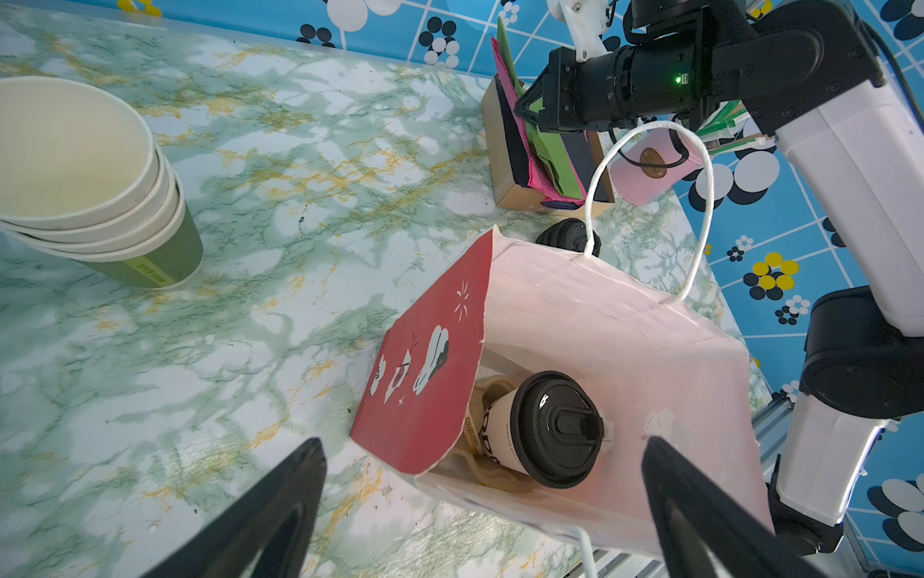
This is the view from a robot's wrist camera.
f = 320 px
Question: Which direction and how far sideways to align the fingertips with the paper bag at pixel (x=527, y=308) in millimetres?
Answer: right by 41 mm

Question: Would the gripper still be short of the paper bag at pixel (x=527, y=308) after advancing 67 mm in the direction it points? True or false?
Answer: true

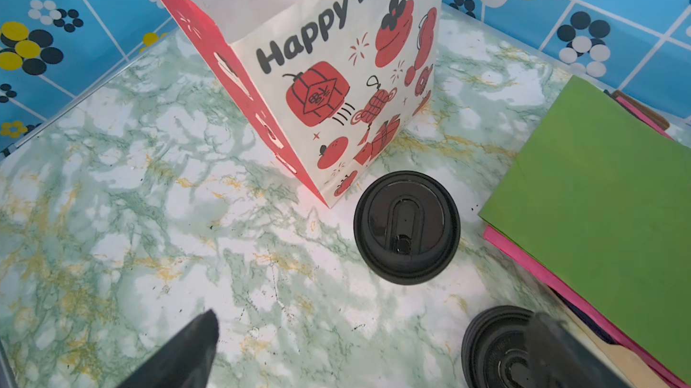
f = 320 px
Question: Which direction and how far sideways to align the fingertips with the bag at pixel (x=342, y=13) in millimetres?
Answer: left by 14 mm

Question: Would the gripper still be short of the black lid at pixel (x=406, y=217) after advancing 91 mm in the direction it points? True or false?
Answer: true

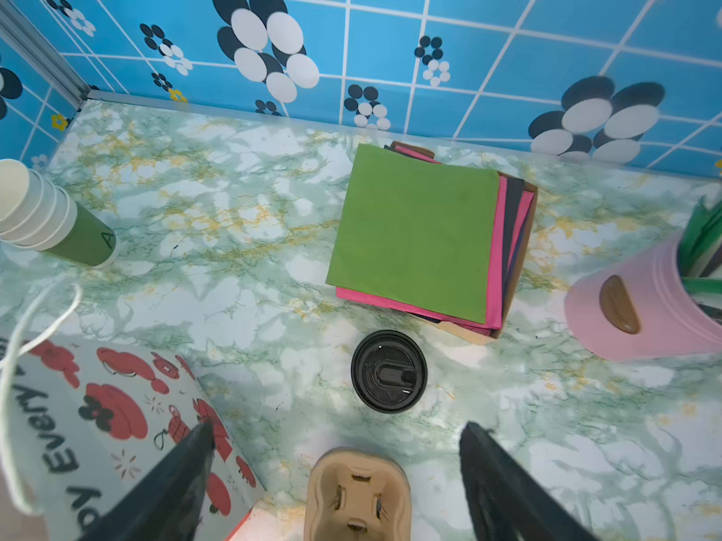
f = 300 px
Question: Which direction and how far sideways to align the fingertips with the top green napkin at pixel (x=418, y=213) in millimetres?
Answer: right by 114 mm

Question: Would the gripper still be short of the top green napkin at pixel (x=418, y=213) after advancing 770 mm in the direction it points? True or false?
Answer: false

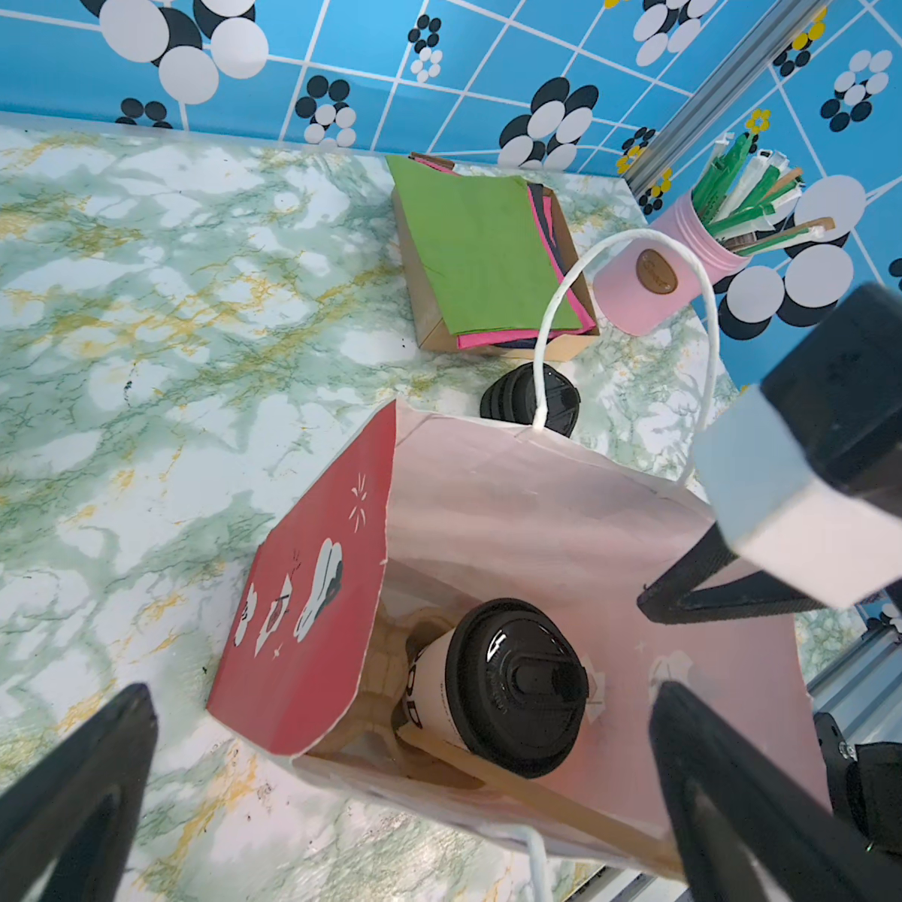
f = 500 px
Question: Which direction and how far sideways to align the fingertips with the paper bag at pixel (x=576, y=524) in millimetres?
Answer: right by 99 mm

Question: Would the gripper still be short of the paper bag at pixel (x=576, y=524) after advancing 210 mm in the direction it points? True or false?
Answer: false

